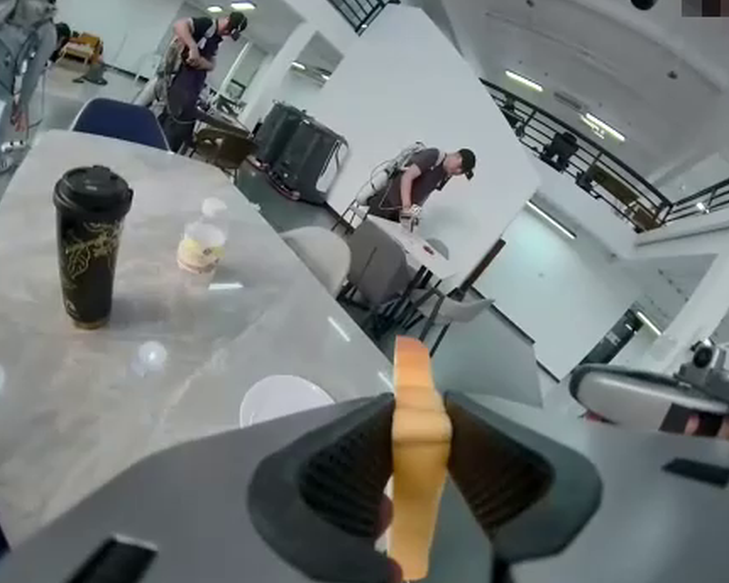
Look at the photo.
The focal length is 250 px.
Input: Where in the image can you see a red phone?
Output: Not found.
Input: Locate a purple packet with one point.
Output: Not found.
